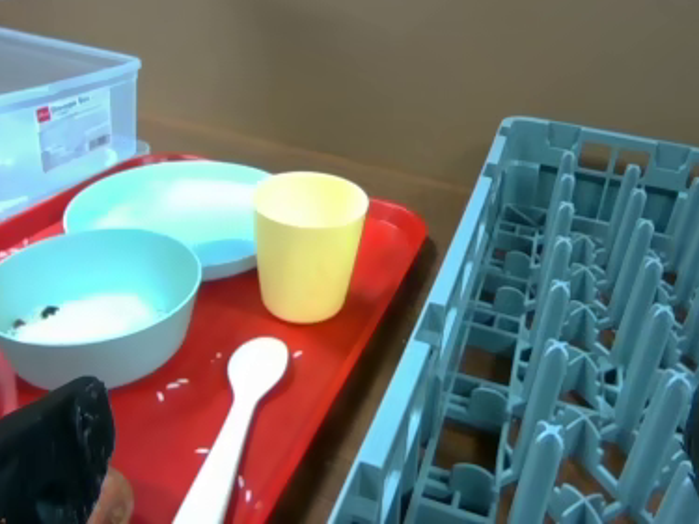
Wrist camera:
Gust hitting the light-blue bowl at 94,263 on its centre-facing side: would it move left or right in the photo?
left
To get the light-blue bowl at 94,263 out of the picture by the shortest sideways route, do I slide it left or right?
left
